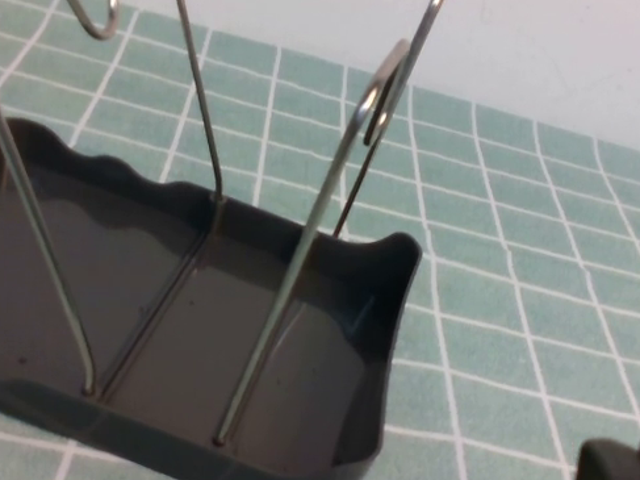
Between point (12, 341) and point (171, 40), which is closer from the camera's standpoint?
point (12, 341)

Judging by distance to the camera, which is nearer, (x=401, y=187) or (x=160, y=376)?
(x=160, y=376)

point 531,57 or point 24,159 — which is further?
point 531,57

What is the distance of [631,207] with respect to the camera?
584mm

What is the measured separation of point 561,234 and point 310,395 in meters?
0.249

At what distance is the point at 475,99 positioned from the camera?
2.052ft

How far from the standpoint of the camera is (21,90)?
1.493 feet

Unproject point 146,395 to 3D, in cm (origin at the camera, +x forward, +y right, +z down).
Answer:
(32.4, -7.1, 6.4)

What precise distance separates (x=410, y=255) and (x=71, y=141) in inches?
7.61

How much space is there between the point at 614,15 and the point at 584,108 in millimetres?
76

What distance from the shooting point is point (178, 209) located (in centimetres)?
40.8

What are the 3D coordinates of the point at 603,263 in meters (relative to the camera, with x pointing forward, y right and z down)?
(0.513, 0.181, 0.015)

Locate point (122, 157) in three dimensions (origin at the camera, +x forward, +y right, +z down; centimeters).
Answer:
(43.7, -10.7, -4.5)

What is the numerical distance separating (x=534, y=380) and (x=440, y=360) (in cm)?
5.1

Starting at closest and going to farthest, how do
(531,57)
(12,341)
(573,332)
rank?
(12,341) < (573,332) < (531,57)

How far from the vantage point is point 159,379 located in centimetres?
33.1

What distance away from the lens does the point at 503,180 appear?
21.80 inches

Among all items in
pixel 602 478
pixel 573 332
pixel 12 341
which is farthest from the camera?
pixel 573 332

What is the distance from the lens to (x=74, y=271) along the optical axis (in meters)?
0.364

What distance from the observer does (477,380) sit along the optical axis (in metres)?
0.389

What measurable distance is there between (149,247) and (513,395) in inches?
7.58

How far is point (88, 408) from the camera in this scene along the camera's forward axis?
287 millimetres

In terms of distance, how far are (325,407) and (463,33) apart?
0.346 metres
